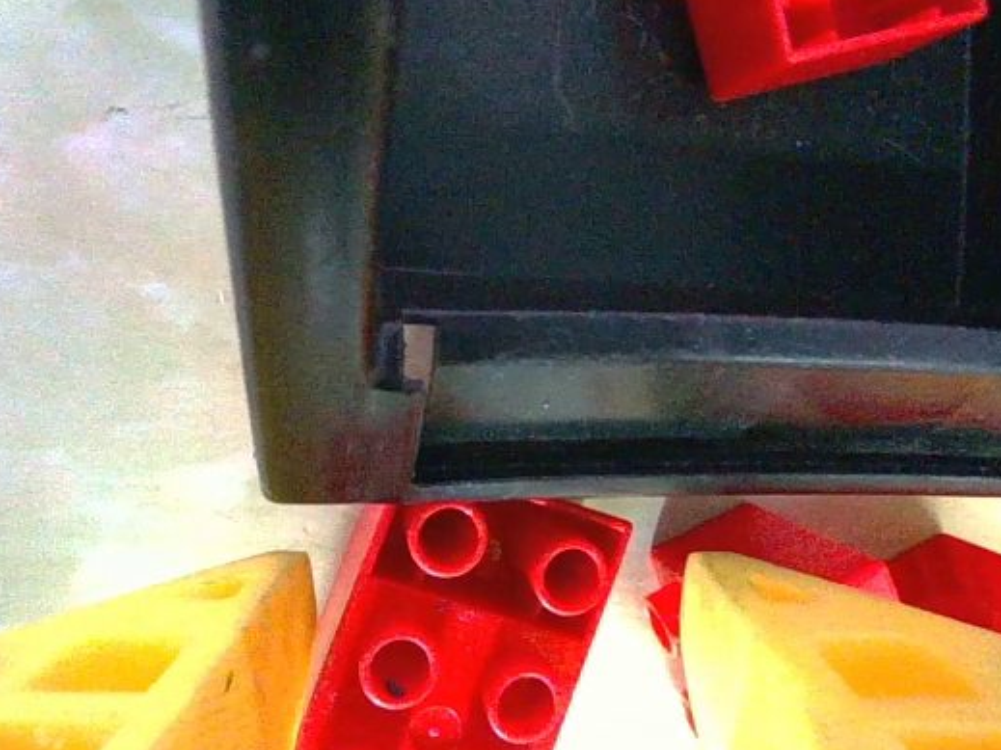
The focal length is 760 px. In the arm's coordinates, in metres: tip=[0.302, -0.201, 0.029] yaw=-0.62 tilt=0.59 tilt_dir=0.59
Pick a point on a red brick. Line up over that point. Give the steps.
Red brick: pixel (459, 656)
Where the gripper would land: (496, 542)
Gap right in the image ≈ -0.005 m
Gap up in the image ≈ -0.012 m
Image right, in the arm's axes = (cos(yaw), sin(yaw)) = (cos(-0.62), sin(-0.62)) = (0.814, -0.581)
Image up, in the arm's axes = (-sin(yaw), cos(yaw)) = (0.581, 0.814)
Move = gap right · image right + gap up · image up = -0.005 · (0.814, -0.581) + (-0.012) · (0.581, 0.814) = (-0.011, -0.007) m
New position = tip + move = (0.302, -0.201) + (-0.011, -0.007) = (0.291, -0.208) m
Length of the move = √((-0.011)² + (-0.007)²) = 0.013 m
Lined up already (within 0.02 m)? 0.013 < 0.02, so yes
